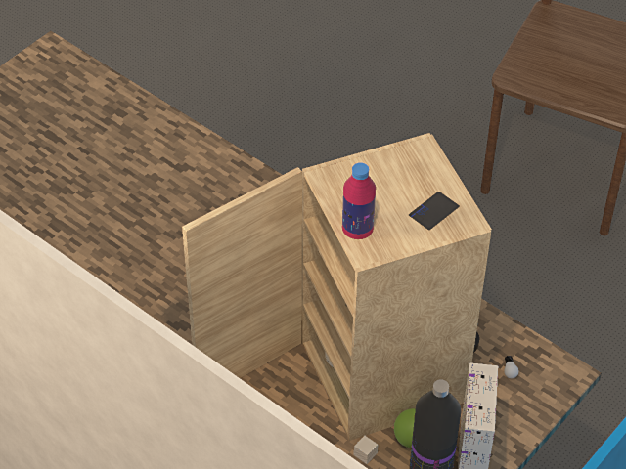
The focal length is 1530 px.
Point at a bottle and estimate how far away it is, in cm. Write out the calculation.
Position in the image: (358, 203)
Edge pixels: (343, 200), (375, 200)
Span in the image = 375 - 343 = 32 px
Actual span ≈ 5.6 cm
Distance from the camera = focal length × actual span / span in the image = 1530 × 5.6 / 32 = 267.8 cm
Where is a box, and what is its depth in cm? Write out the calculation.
Position in the image: (478, 417)
Edge pixels: (462, 415), (495, 418)
Span in the image = √((495 - 462)² + (418 - 415)²) = 33 px
Actual span ≈ 6.4 cm
Distance from the camera = focal length × actual span / span in the image = 1530 × 6.4 / 33 = 296.7 cm
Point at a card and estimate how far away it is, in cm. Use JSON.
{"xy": [433, 210], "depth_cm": 285.2}
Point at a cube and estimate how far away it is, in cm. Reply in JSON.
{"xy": [365, 449], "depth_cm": 311.6}
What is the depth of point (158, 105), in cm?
381.5
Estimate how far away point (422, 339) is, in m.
2.997
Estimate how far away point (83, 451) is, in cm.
325.3
